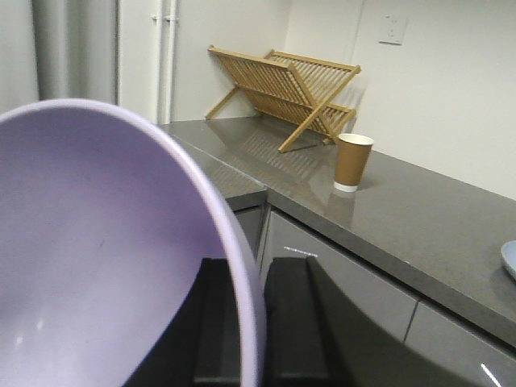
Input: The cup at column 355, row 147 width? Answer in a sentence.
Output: I'd estimate 67mm.
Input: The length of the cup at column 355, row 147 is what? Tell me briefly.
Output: Roughly 148mm.
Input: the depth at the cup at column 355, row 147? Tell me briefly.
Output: Estimated at 968mm.
